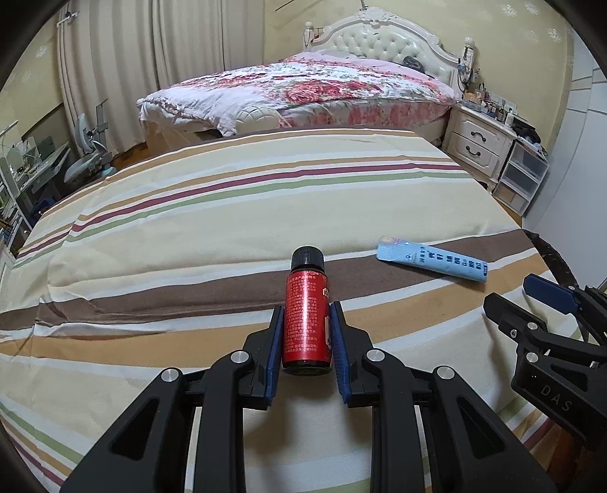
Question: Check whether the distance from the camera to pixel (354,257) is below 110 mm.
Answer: nope

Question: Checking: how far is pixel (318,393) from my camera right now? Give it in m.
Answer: approximately 0.104 m

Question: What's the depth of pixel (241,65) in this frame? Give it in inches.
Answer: approximately 82.8 in

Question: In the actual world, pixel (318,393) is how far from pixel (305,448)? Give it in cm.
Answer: approximately 3.1 cm

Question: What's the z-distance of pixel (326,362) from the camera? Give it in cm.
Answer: approximately 9.5 cm

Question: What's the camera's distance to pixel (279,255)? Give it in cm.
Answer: approximately 16.2 cm

